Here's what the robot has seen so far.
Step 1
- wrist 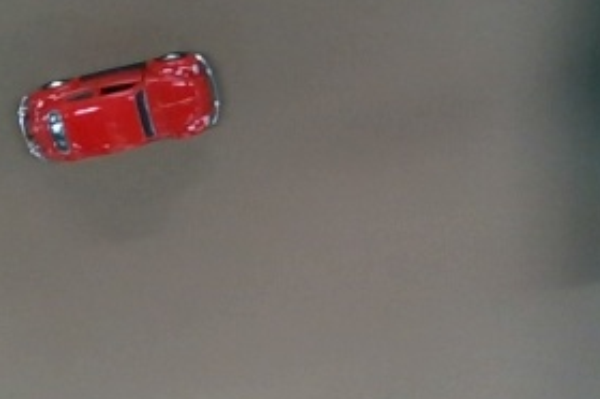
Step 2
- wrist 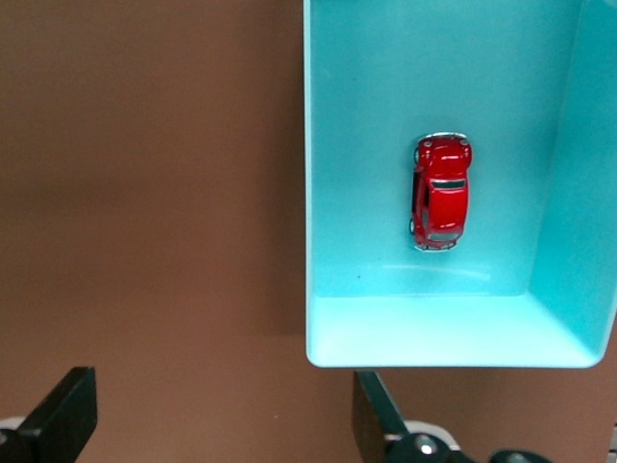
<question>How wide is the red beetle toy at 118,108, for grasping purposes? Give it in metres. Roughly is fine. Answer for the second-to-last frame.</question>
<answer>0.05 m</answer>
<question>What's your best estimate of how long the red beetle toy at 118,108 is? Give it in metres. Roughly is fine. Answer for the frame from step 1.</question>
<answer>0.11 m</answer>
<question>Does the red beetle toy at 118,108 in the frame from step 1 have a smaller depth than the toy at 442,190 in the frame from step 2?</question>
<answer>no</answer>
